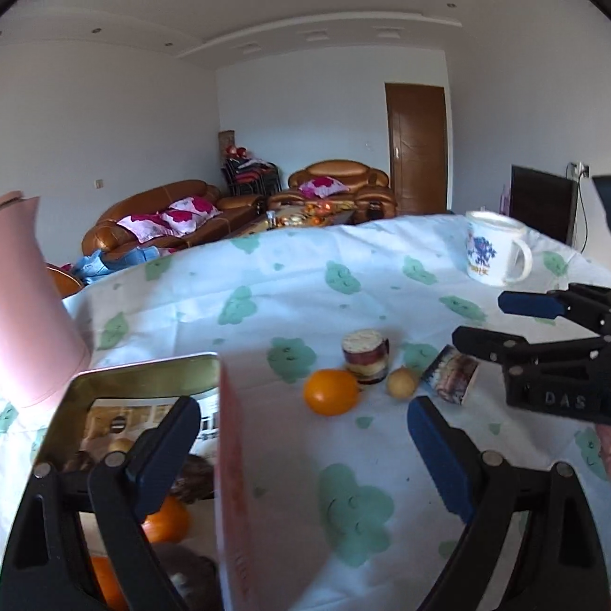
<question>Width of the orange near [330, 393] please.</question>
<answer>approximately 39 mm</answer>
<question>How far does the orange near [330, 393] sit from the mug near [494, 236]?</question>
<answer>approximately 322 mm</answer>
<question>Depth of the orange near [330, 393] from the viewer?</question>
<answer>approximately 190 mm</answer>
